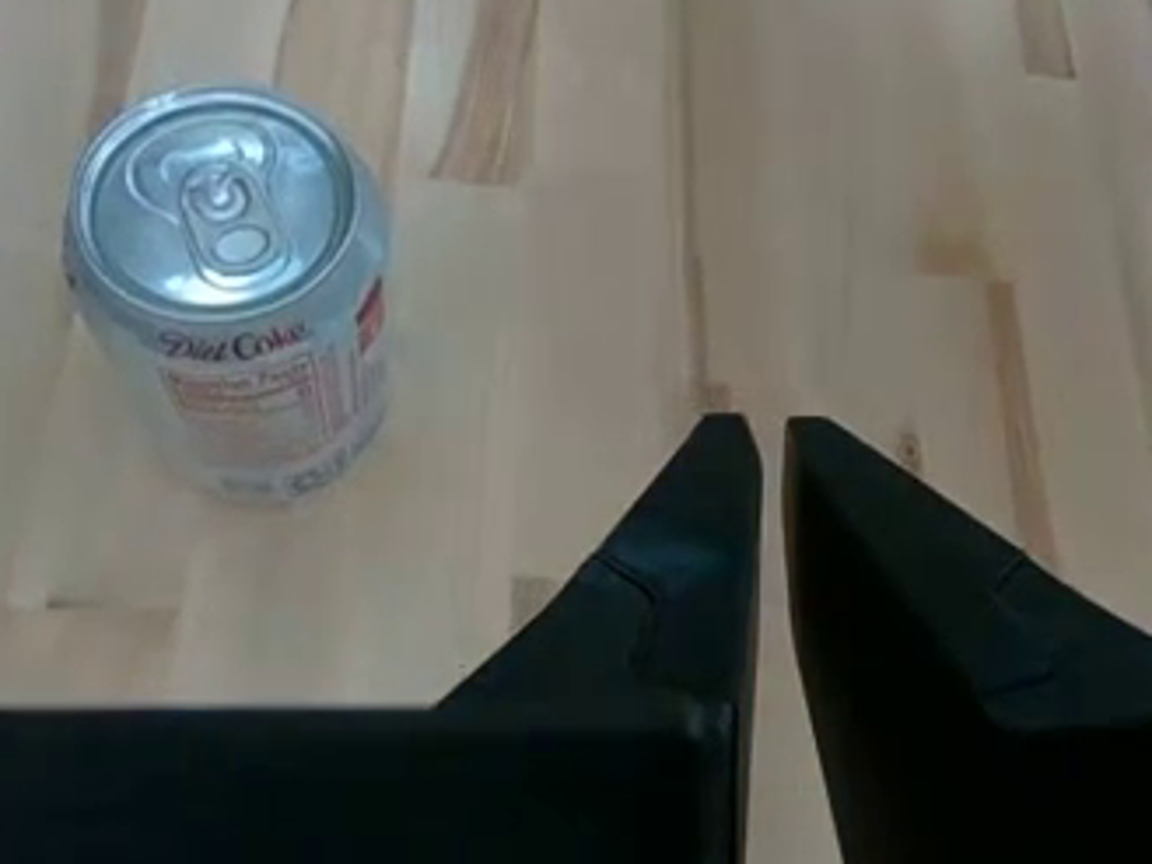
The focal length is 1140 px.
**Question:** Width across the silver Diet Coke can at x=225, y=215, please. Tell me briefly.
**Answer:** The estimated width of the silver Diet Coke can at x=225, y=215 is 2 inches.

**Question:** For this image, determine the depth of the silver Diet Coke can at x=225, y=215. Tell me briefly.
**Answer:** The range from the camera to the silver Diet Coke can at x=225, y=215 is 9 inches.

